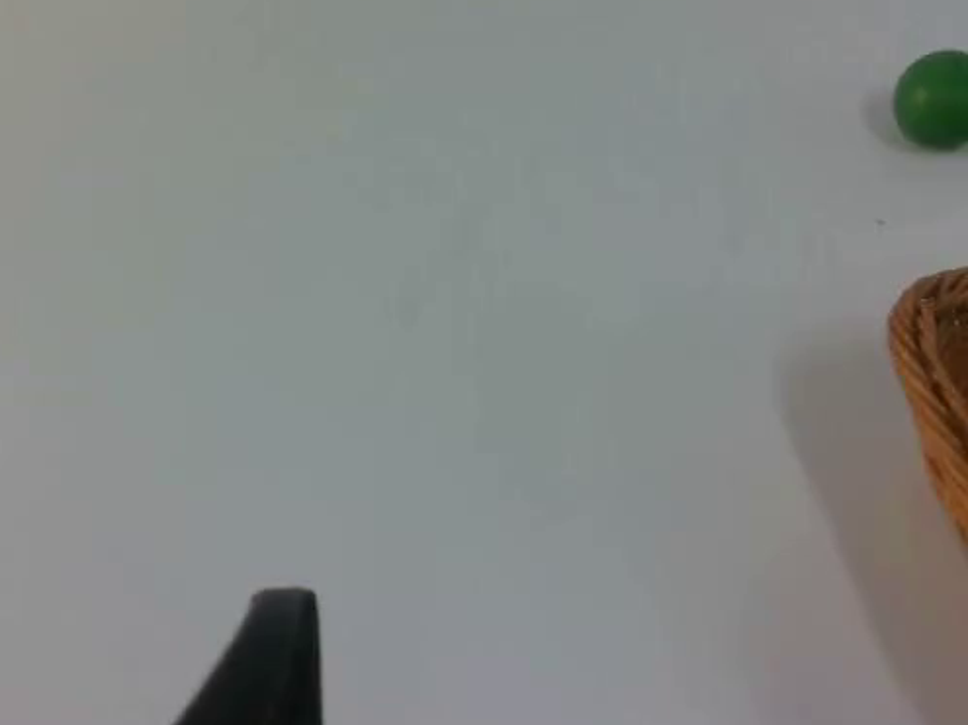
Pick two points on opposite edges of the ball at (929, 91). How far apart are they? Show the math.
Actual size ≈ 4.4 cm
Opposite edges: (929, 53), (929, 149)
Size in pixels = 149 - 53 = 96 px
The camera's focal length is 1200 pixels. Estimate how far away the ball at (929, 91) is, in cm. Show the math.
Distance = focal length × actual size / size in pixels = 1200 × 4.4 / 96 = 55.0 cm
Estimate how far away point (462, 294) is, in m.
0.53
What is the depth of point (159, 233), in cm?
57.0
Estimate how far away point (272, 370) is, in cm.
51.1
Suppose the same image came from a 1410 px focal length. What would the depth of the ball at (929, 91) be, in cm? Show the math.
Distance = focal length × actual size / size in pixels = 1410 × 4.4 / 96 = 64.6 cm
